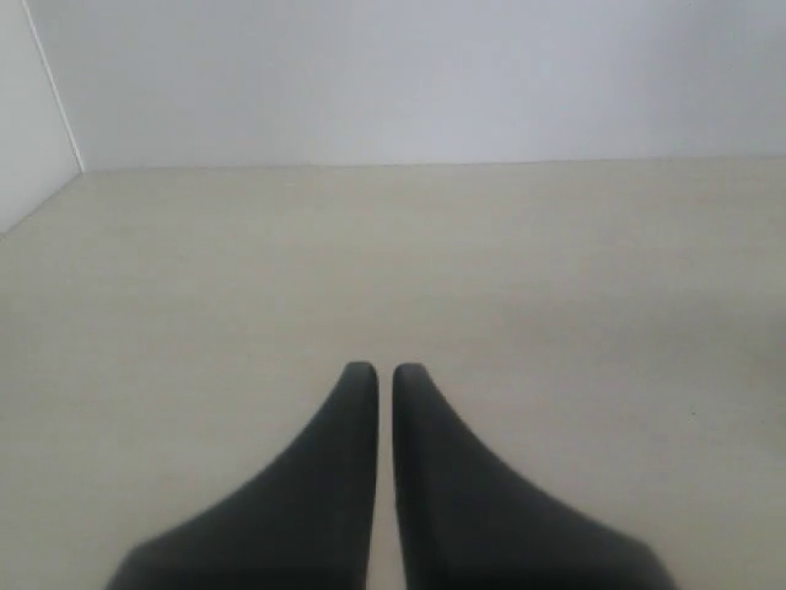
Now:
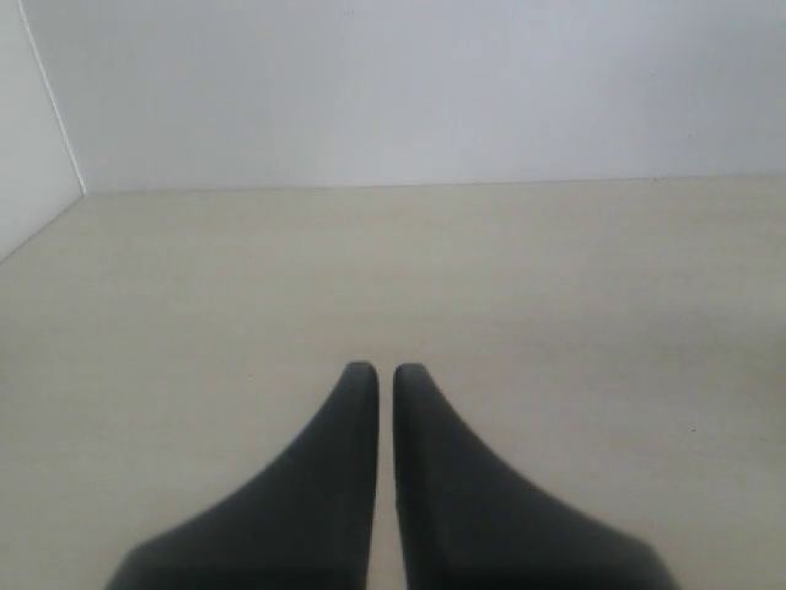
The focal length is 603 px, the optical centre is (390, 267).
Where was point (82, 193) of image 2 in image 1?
[80, 170]
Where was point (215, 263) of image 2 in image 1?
[214, 243]
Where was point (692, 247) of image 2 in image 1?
[696, 231]
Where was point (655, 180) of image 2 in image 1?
[660, 162]
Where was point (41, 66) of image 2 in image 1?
[37, 41]
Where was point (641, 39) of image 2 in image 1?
[649, 18]
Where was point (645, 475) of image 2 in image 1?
[644, 460]
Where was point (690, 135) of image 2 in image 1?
[697, 117]
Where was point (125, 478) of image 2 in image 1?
[123, 458]
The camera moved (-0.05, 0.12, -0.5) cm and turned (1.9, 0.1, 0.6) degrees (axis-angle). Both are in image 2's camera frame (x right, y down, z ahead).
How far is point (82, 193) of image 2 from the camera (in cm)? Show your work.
In image 1: (80, 170)
Lens distortion: small
With the camera's turn undone = (80, 170) rotated by (-1.9, -0.1, -0.6) degrees = (79, 194)
Parallax in x = 79 - 82 = -3 px, too small to triangulate
Depth: about 75.4 cm
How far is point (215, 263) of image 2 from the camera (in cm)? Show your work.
In image 1: (214, 243)
Lens distortion: small
With the camera's turn undone = (214, 243) rotated by (-1.9, -0.1, -0.6) degrees = (213, 265)
Parallax in x = 213 - 215 = -2 px, too small to triangulate
Depth: about 58.3 cm
